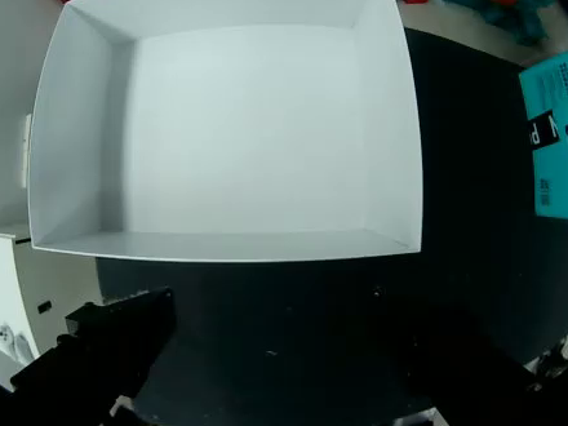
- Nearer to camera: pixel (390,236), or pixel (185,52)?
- Pixel (390,236).
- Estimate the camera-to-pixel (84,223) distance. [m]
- Approx. 0.290 metres.
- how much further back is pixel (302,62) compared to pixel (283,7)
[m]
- Approx. 0.052 metres.
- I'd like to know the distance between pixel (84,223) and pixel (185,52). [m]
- Approx. 0.275 metres.
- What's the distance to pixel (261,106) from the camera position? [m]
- Approx. 0.329 metres.
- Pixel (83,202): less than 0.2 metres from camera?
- No.
